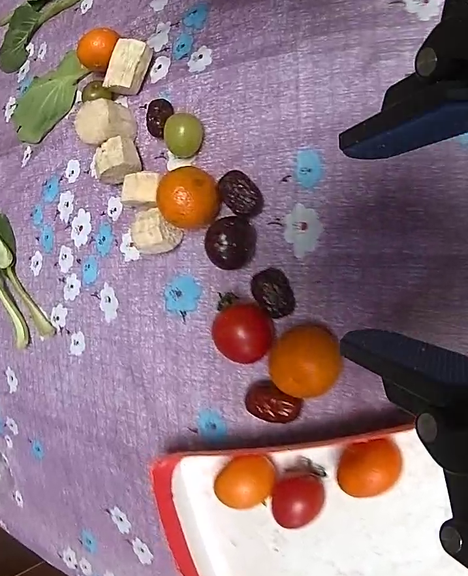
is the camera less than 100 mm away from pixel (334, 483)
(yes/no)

no

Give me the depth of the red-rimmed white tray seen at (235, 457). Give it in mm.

211

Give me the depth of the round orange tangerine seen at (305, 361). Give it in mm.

183

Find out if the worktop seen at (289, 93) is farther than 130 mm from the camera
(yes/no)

yes

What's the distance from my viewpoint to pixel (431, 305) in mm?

179

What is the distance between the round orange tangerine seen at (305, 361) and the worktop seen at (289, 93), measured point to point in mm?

145

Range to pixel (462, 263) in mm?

170

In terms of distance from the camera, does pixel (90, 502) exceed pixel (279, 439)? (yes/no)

yes

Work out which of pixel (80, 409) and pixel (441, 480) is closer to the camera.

pixel (441, 480)

